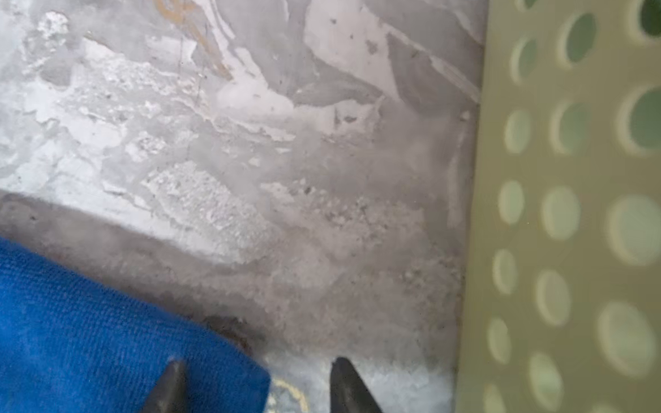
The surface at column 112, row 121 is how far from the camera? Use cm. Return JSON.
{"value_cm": 10.2}
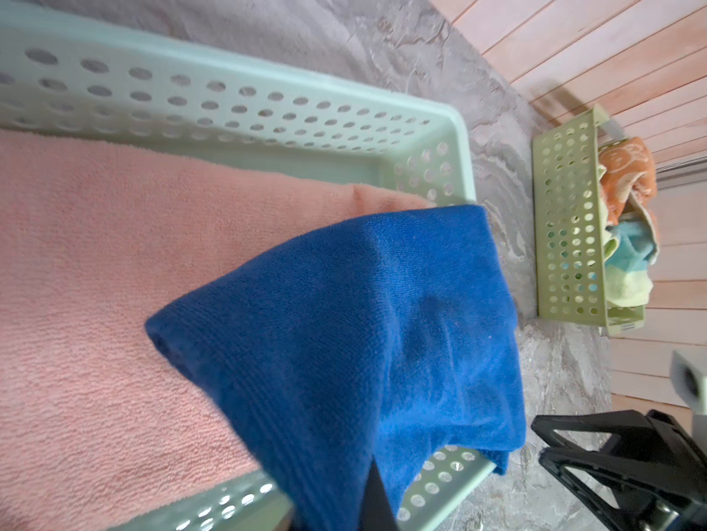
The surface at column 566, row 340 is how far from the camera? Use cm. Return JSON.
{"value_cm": 53.0}
